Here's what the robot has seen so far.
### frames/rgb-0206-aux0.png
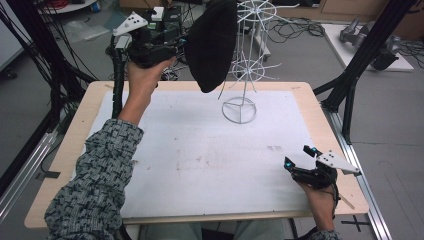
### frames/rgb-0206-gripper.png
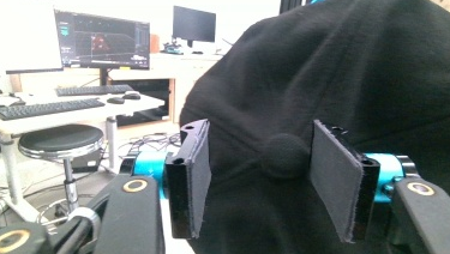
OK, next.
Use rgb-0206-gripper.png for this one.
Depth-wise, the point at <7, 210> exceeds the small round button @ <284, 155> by 138.2 centimeters.
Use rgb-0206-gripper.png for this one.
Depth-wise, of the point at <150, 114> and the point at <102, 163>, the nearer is the point at <102, 163>.
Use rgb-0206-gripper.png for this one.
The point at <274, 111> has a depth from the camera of 16.7 centimeters.
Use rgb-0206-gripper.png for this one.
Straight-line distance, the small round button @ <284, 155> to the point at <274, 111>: 4.7 centimeters.
